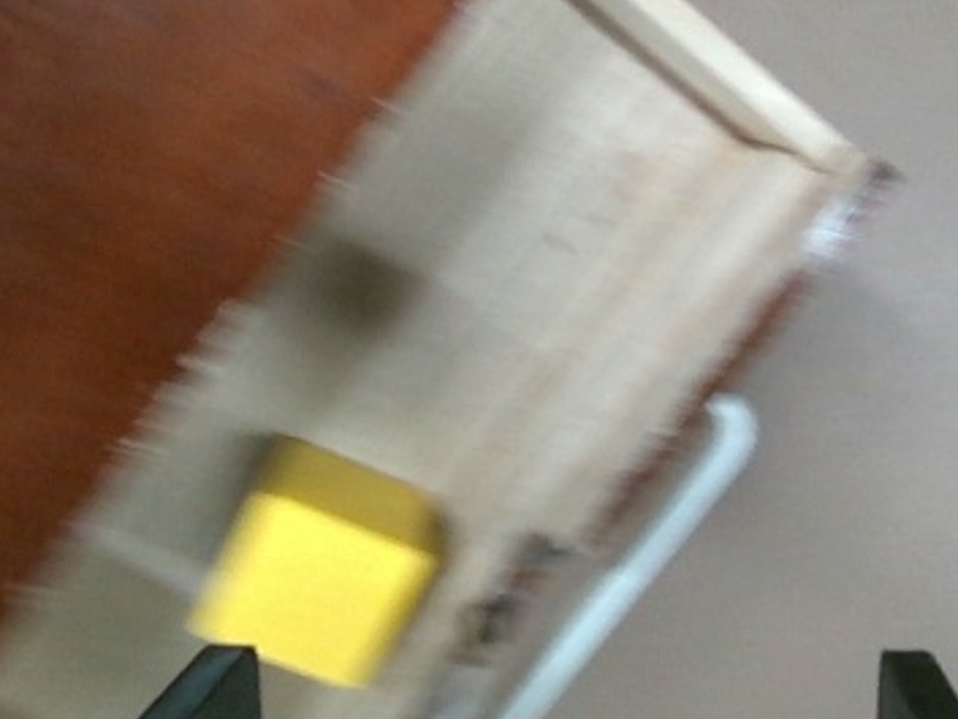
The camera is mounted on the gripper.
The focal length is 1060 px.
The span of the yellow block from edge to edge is 5.7 cm.
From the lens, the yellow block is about 30.2 cm away.
